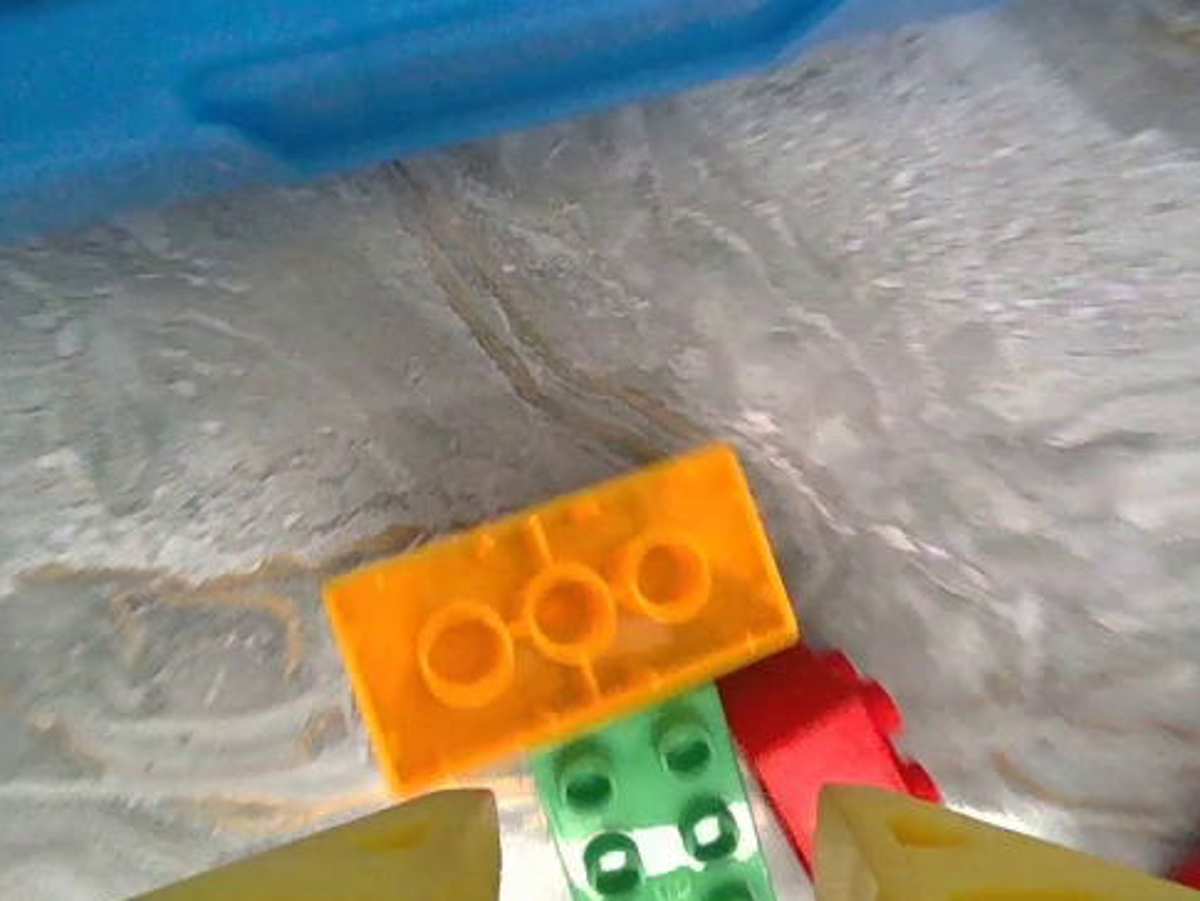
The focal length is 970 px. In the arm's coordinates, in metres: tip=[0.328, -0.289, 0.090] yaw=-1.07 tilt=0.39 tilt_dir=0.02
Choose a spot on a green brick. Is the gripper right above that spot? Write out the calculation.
Green brick: at (647, 808)
Where the gripper would land: (591, 685)
Error right in the image ≈ 0.010 m
Error up in the image ≈ -0.024 m
Image right, in the arm's axes = (cos(yaw), sin(yaw)) = (cos(-1.07), sin(-1.07)) = (0.480, -0.877)
Image up, in the arm's axes = (-sin(yaw), cos(yaw)) = (0.877, 0.480)
Move = error right * image right + error up * image up = 0.010 * (0.480, -0.877) + (-0.024) * (0.877, 0.480) = (-0.016, -0.020) m
Target = tip + move = (0.328, -0.289) + (-0.016, -0.020) = (0.312, -0.309) m
Length of the move = sqrt((-0.016)^2 + (-0.020)^2) = 0.026 m
Lined up (within 0.02 m)? 0.026 >= 0.02, so no
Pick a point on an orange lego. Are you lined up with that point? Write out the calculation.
Orange lego: at (570, 612)
Where the gripper would land: (591, 685)
Error right in the image ≈ -0.003 m
Error up in the image ≈ 0.010 m
Image right, in the arm's axes = (cos(yaw), sin(yaw)) = (cos(-1.07), sin(-1.07)) = (0.480, -0.877)
Image up, in the arm's axes = (-sin(yaw), cos(yaw)) = (0.877, 0.480)
Move = error right * image right + error up * image up = -0.003 * (0.480, -0.877) + 0.010 * (0.877, 0.480) = (0.007, 0.007) m
Target = tip + move = (0.328, -0.289) + (0.007, 0.007) = (0.335, -0.282) m
Length of the move = sqrt(0.007^2 + 0.007^2) = 0.010 m
Lined up (within 0.02 m)? 0.010 < 0.02, so yes
